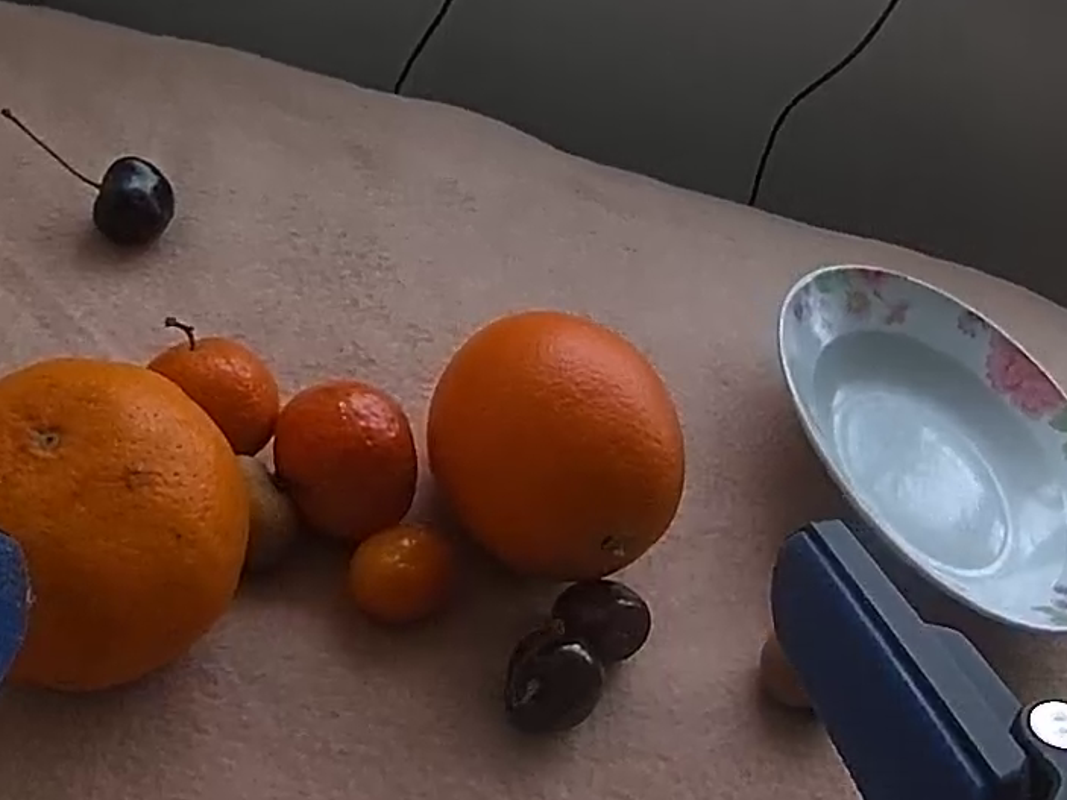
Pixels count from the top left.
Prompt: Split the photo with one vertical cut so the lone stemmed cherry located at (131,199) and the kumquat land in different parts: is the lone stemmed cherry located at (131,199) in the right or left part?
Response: Left.

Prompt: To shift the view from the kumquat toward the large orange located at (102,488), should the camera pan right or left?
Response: Left.

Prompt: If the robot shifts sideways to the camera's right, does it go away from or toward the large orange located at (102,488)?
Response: Away from.

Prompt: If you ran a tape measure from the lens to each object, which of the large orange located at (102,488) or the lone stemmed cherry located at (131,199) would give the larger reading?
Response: The lone stemmed cherry.

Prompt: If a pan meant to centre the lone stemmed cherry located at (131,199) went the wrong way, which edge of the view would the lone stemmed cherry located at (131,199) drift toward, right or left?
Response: Left.

